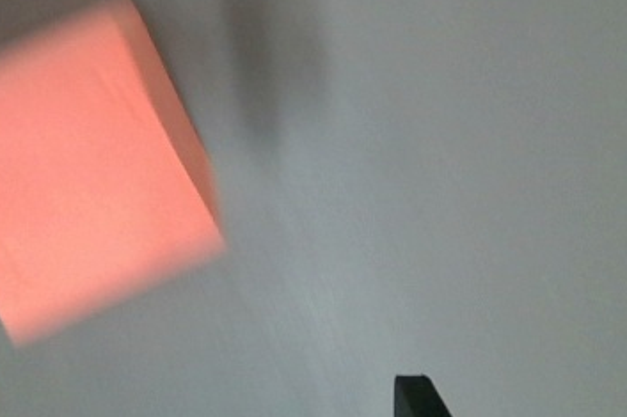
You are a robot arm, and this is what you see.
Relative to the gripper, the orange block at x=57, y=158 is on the left.
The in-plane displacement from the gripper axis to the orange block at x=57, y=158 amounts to 34 mm left and 54 mm up.
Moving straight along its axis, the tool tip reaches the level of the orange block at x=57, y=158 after 14 mm.
